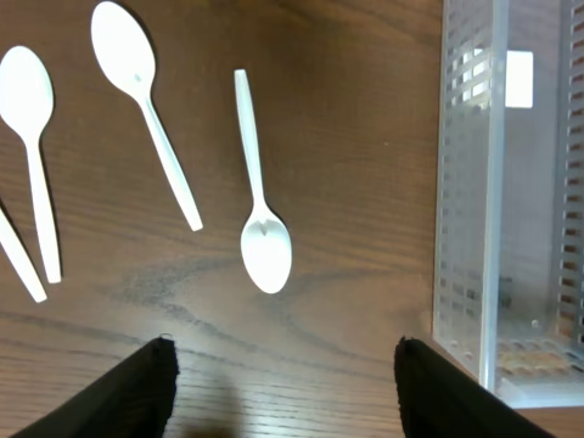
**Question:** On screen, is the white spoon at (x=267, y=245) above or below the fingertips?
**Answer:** above

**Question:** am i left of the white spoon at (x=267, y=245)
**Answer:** no

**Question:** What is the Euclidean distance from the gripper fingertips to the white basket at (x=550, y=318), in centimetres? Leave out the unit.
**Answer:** 32.4

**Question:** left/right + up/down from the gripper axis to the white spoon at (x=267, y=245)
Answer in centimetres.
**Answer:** 1.1 to the left / 7.7 down

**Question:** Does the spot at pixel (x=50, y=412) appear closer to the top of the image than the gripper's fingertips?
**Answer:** no

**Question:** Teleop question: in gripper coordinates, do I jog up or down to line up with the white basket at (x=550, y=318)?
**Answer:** down

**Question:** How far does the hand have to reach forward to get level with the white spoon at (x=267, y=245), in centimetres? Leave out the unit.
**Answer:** 19.1

